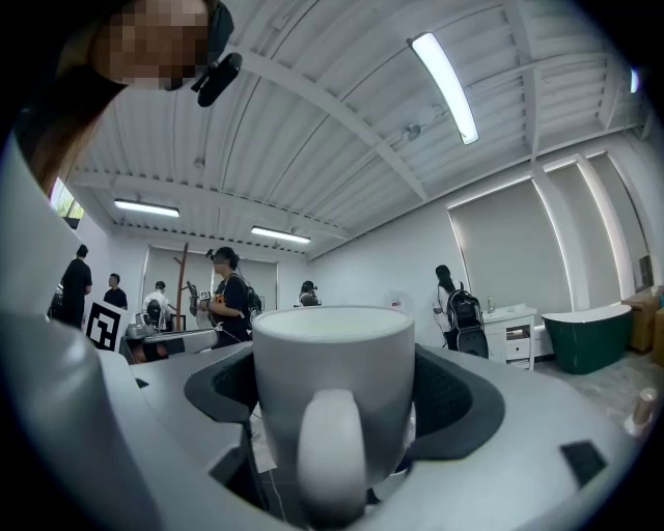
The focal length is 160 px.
Behind pixel column 471, row 185, at a greater camera distance, sits pixel column 332, row 249, by 2.6m.
The direct distance between pixel column 442, row 190 and pixel column 188, row 255 works out to 6.2m.
Taking depth into account, pixel column 320, row 167 and pixel column 471, row 185 are 2.7m apart.
The distance separating pixel column 337, row 207 and pixel column 332, row 249 is roughly 1.8m.
As for pixel column 188, row 255 and pixel column 442, row 190, the farther away is pixel column 188, row 255.
